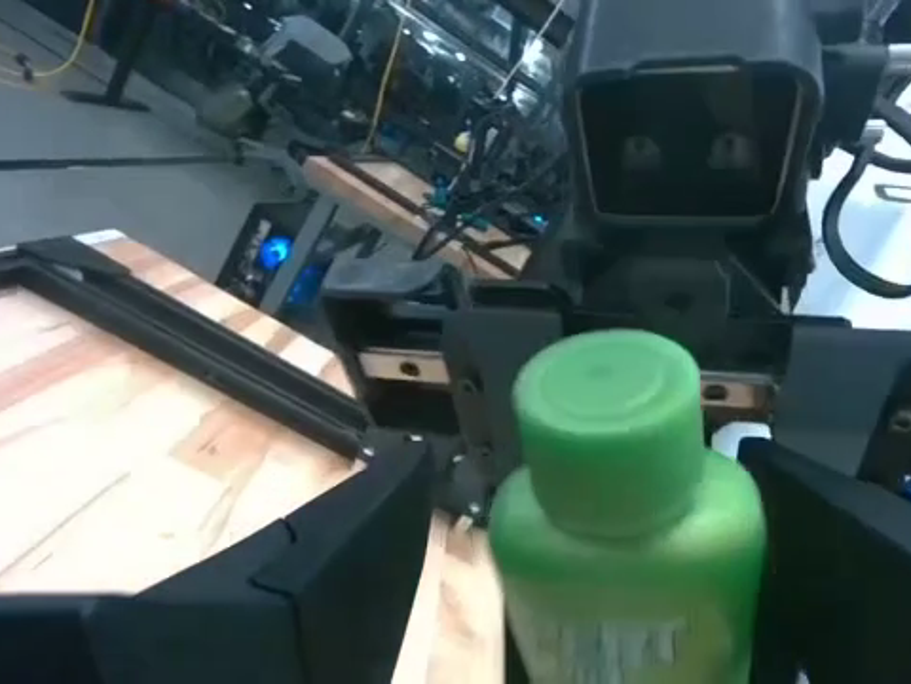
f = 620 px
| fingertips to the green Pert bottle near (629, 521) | 3 centimeters |
